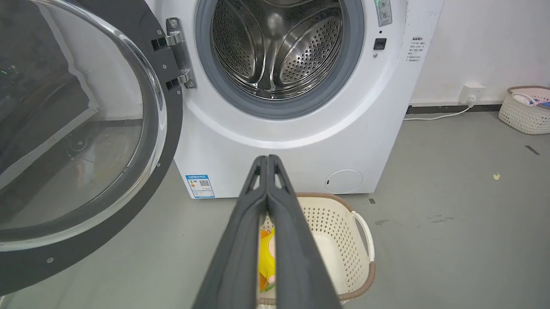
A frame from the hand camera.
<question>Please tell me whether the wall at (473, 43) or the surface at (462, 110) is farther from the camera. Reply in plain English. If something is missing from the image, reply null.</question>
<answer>It's the surface at (462, 110).</answer>
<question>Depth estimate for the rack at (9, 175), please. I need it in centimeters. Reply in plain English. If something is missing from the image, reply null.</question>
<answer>null</answer>
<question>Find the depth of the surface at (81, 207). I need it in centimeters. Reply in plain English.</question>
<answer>Depth: 30.7 cm.</answer>
